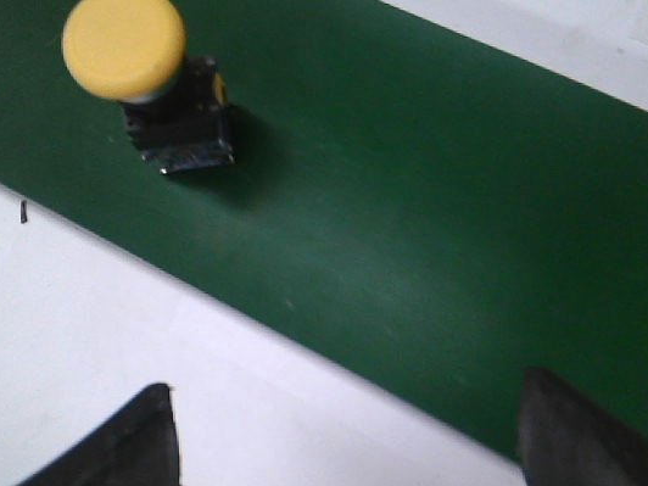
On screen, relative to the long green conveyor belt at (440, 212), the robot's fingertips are lower.
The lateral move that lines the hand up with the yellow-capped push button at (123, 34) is 74 millimeters to the left.
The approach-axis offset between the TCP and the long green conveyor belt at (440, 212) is 140 millimeters.
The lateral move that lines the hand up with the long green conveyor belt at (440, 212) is 37 millimeters to the right.
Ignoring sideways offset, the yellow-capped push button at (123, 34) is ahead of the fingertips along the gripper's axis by 109 millimeters.
